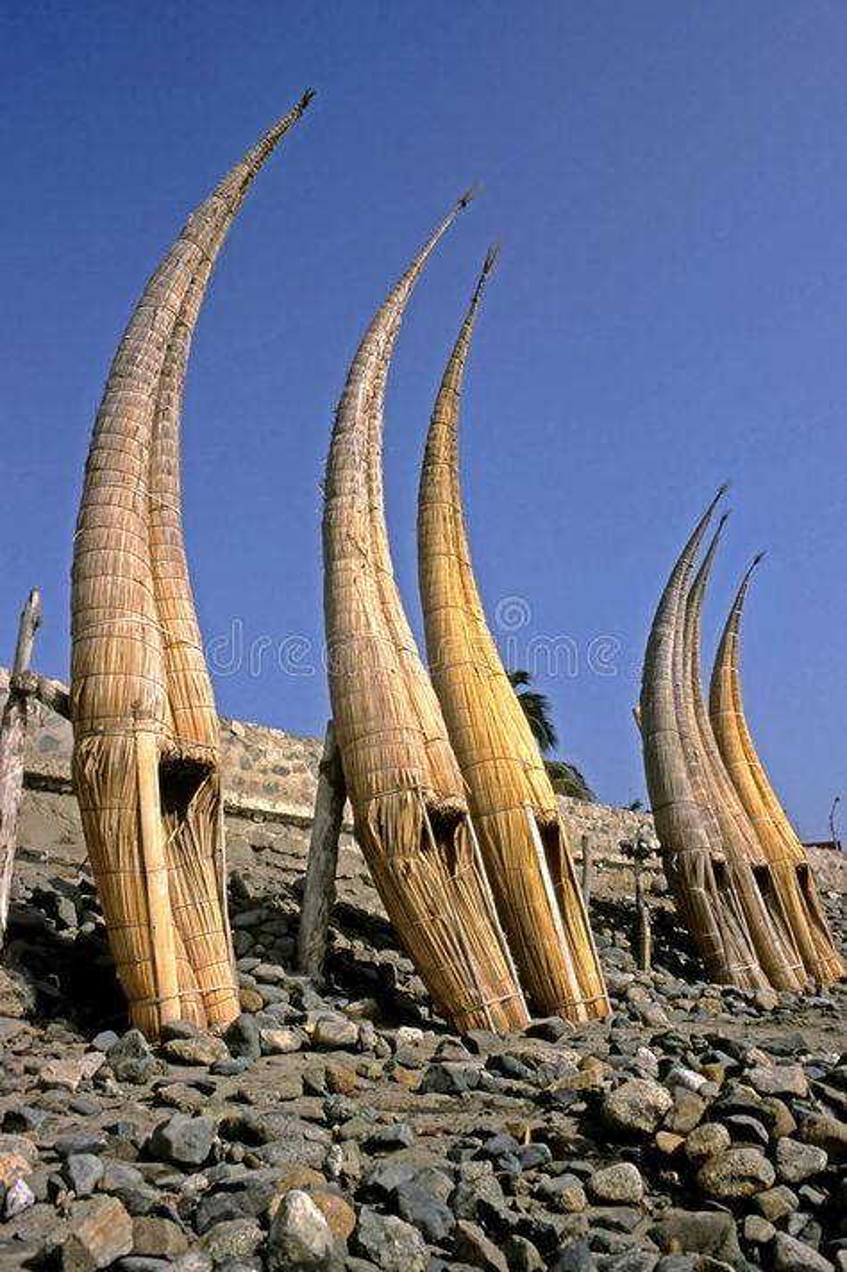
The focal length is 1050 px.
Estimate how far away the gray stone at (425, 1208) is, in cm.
322.7
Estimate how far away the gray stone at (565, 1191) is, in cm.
344.3
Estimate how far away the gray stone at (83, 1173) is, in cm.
329.7
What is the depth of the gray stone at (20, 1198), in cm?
315.0
